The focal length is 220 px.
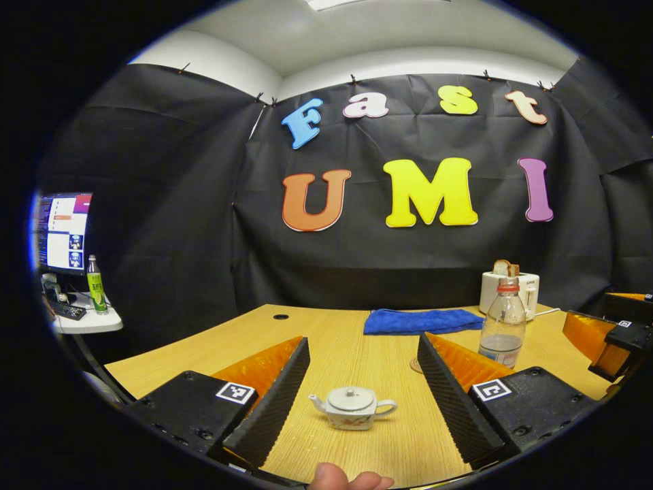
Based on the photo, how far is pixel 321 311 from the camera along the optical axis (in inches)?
27.34

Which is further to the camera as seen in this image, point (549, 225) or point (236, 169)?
point (236, 169)

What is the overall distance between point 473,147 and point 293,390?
0.90 metres

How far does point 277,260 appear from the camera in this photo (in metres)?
0.82

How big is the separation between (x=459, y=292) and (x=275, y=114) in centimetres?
135.3

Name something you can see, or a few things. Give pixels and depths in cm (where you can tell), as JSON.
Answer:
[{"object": "round coaster", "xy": [414, 365]}, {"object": "small white teapot", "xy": [352, 407], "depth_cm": 16.0}, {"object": "wooden table", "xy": [354, 354], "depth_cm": 38.9}, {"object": "white toaster", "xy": [492, 291], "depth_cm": 47.3}, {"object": "blue cloth", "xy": [422, 320], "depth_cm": 50.2}, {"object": "clear water bottle", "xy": [504, 323]}]

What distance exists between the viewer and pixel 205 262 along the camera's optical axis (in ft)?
2.56

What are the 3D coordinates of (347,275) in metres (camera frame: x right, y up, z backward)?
(0.068, -0.118, -0.709)

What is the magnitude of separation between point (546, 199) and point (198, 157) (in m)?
1.44

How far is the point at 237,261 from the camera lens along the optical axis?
87.7 centimetres

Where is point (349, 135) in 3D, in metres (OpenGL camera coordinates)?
(0.079, 0.536, -0.810)

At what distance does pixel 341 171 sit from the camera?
2.609 feet

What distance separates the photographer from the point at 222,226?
0.87 meters

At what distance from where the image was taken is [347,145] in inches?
31.78

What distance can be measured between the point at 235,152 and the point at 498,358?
124.3 cm

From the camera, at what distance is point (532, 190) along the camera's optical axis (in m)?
0.47

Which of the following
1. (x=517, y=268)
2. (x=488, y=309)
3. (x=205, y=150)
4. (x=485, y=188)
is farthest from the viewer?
(x=205, y=150)

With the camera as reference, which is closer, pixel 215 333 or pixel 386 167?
pixel 215 333
